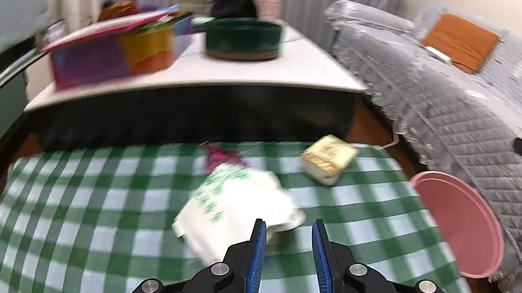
With only rightward moves allowed in the camera's view, which of the small magenta packet at (x=224, y=156) or the yellow box-shaped pack should be moved to close the gap between them?
the small magenta packet

If you packed items into a bag while scanning the picture left to right, would the small magenta packet at (x=224, y=156) go in after the yellow box-shaped pack?
no

